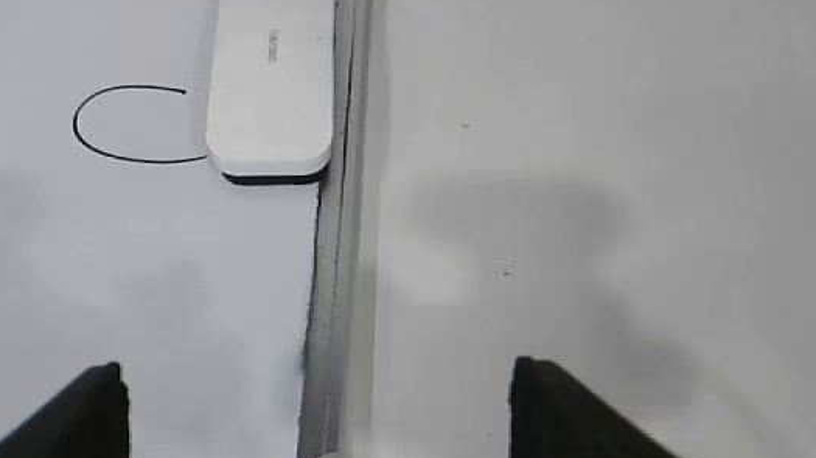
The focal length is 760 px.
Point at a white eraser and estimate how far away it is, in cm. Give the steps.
Location: (272, 64)
Opposite edges: (212, 79), (333, 81)
Apparent size = sqrt((333 - 212)**2 + (81 - 79)**2) = 121 px
True size ~ 6.0 cm
Depth = focal length * true size / apparent size = 760 * 6.0 / 121 = 37.7 cm
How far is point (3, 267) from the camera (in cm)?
35.6
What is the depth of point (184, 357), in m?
0.325
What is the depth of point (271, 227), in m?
0.365
